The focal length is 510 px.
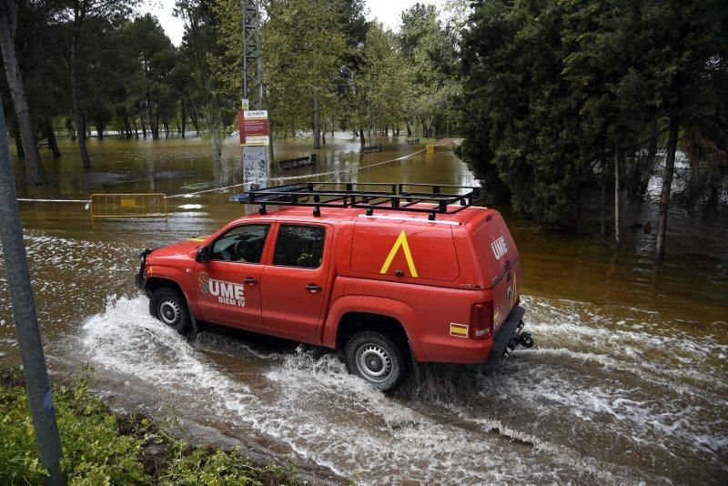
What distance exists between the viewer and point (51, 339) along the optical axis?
6887mm

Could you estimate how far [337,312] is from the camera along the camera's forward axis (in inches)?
216

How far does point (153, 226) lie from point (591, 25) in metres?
12.0

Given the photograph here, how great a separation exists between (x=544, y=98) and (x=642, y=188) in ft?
26.5

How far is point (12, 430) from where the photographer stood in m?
3.71

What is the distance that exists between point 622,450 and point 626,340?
274cm

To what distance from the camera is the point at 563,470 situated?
14.0ft

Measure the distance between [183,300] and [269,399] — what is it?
2.23 metres

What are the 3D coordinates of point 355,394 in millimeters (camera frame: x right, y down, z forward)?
(-92, 1610, 5453)

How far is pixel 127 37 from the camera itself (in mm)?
53625

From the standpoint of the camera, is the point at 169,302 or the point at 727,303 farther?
the point at 727,303

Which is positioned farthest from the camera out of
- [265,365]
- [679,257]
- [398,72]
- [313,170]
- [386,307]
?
[398,72]

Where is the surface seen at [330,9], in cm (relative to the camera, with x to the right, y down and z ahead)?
(-218, -1533, 3372)

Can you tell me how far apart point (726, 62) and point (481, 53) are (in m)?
5.64

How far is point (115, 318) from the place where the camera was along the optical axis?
7664 mm

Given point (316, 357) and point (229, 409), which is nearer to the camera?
point (229, 409)

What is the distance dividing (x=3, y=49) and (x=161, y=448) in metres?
20.7

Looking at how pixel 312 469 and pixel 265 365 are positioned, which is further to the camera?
pixel 265 365

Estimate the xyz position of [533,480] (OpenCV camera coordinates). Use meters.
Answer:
(1.37, 1.92, 4.14)

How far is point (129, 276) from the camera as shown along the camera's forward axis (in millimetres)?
9852

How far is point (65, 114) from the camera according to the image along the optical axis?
1387 inches

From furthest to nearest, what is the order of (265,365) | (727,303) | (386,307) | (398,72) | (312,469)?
(398,72) > (727,303) > (265,365) > (386,307) > (312,469)

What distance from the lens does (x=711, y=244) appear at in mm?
12812
